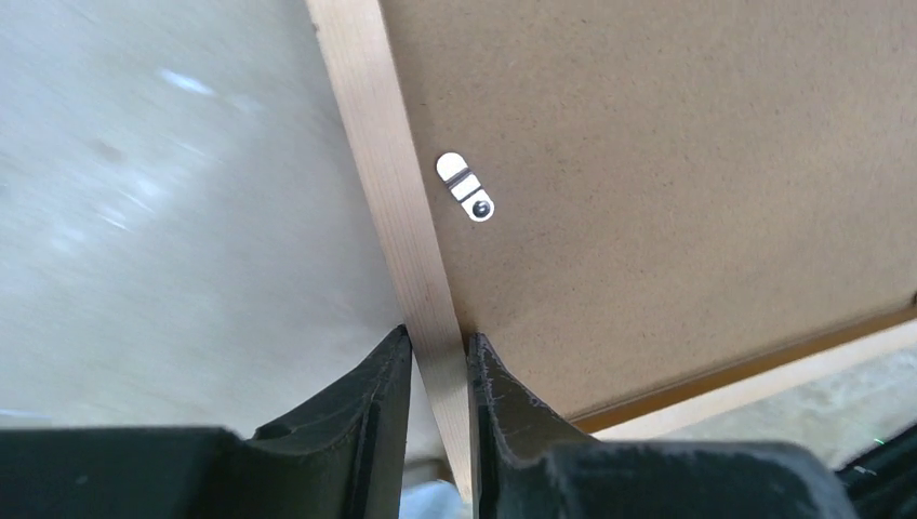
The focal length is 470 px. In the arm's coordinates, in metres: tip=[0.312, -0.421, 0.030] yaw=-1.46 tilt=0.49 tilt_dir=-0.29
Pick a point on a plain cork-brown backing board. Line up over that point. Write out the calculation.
Plain cork-brown backing board: pixel (682, 134)
Going straight down, the gripper lands at: (435, 324)
Offset right in the picture ≈ 0.077 m
Offset up in the picture ≈ 0.062 m
Picture right, in the arm's axes = (cos(yaw), sin(yaw)) = (cos(-1.46), sin(-1.46)) = (0.111, -0.994)
Picture up, in the arm's axes = (-sin(yaw), cos(yaw)) = (0.994, 0.111)
Move = offset right × picture right + offset up × picture up = 0.077 × (0.111, -0.994) + 0.062 × (0.994, 0.111) = (0.070, -0.070) m
New position = tip + move = (0.312, -0.421) + (0.070, -0.070) = (0.382, -0.491) m
Length of the move = √(0.070² + (-0.070)²) = 0.099 m
Already lined up (within 0.02 m)? 0.099 ≥ 0.02, so no
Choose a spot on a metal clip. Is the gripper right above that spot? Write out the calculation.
Metal clip: pixel (463, 184)
Going straight down, the gripper lands at: (435, 324)
Offset right in the picture ≈ 0.007 m
Offset up in the picture ≈ 0.048 m
Picture right, in the arm's axes = (cos(yaw), sin(yaw)) = (cos(-1.46), sin(-1.46)) = (0.111, -0.994)
Picture up, in the arm's axes = (-sin(yaw), cos(yaw)) = (0.994, 0.111)
Move = offset right × picture right + offset up × picture up = 0.007 × (0.111, -0.994) + 0.048 × (0.994, 0.111) = (0.048, -0.002) m
New position = tip + move = (0.312, -0.421) + (0.048, -0.002) = (0.360, -0.423) m
Length of the move = √(0.048² + (-0.002)²) = 0.048 m
Lined up (within 0.02 m)? 0.048 ≥ 0.02, so no
